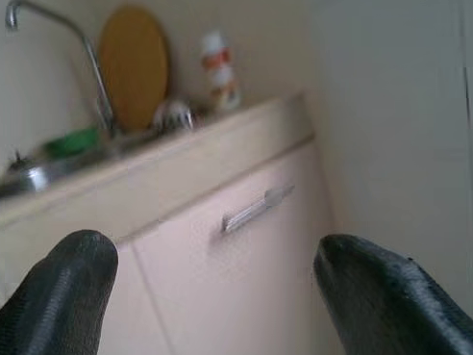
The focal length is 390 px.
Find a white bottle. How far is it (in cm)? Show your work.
Location: (215, 52)
Opposite edges: (208, 74), (232, 68)
Size in the image = √((232 − 208)² + (74 − 68)²) = 25 px
Physical size ≈ 4.7 cm
Distance = focal length × physical size / size in the image = 390 × 4.7 / 25 = 73.3 cm
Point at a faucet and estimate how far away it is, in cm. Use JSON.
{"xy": [19, 3], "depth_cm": 86.1}
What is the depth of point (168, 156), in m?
0.519
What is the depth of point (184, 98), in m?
0.906
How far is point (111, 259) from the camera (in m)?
0.100
